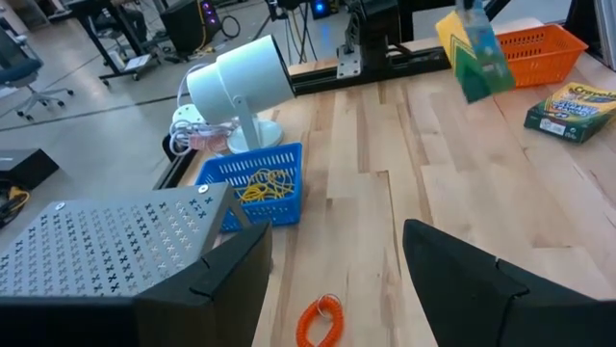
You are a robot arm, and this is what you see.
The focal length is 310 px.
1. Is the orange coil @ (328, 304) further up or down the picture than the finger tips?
down
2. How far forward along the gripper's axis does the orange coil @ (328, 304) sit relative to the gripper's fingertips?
15.3 centimeters
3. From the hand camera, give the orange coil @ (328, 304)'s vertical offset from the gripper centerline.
17.2 centimeters down
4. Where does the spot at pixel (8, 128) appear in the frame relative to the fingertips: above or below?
above
